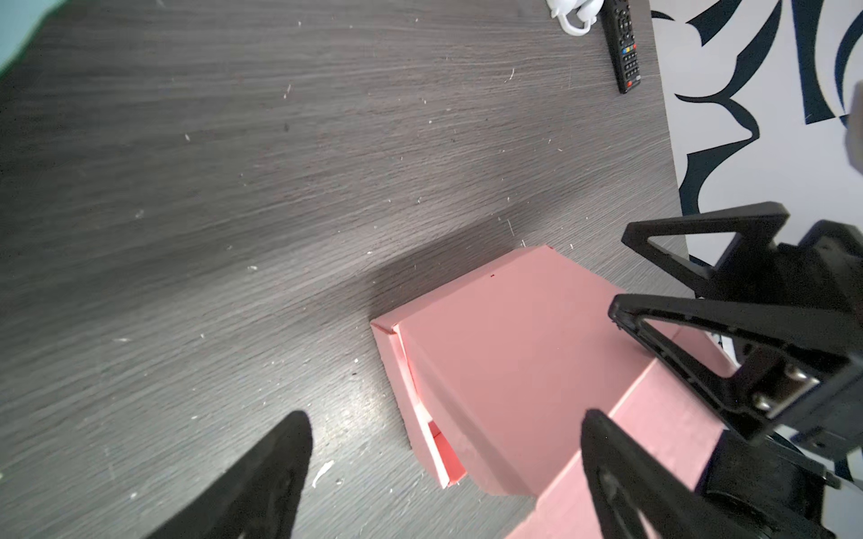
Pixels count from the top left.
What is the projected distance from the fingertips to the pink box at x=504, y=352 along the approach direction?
I'd say 60 millimetres.
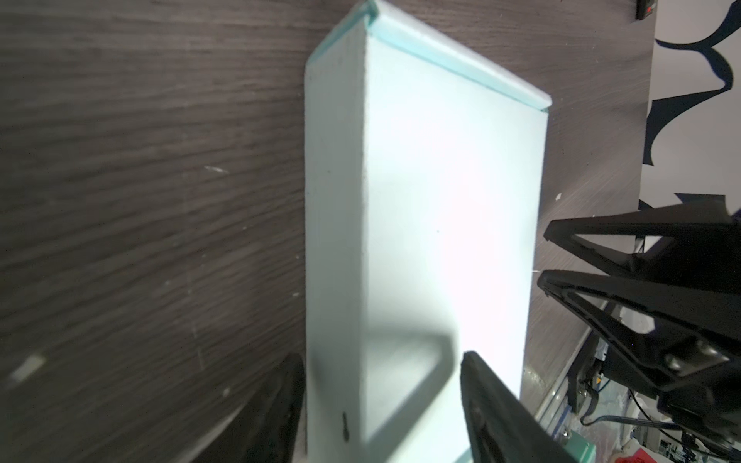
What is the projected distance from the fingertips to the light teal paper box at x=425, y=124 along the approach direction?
I'd say 20 millimetres.
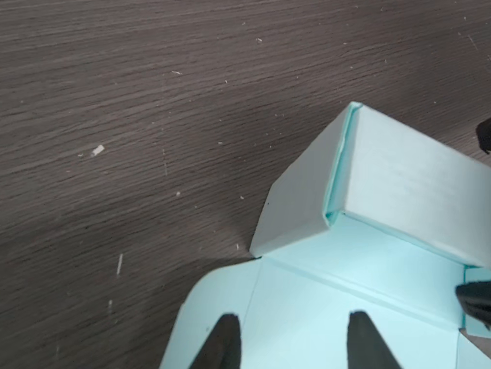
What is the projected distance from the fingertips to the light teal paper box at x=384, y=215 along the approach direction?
I'd say 15 millimetres.
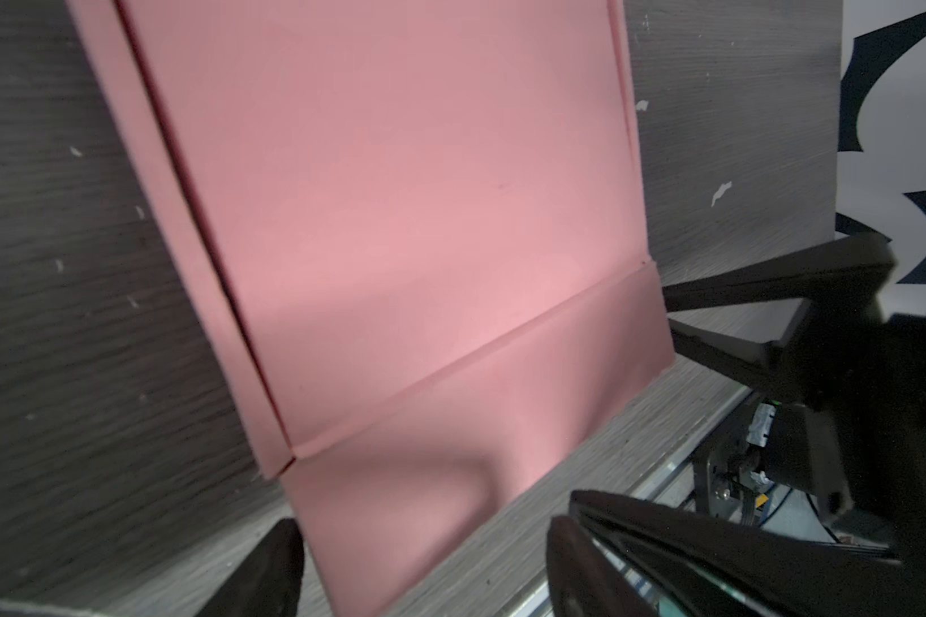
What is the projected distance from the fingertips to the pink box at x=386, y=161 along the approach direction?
I'd say 28 millimetres.
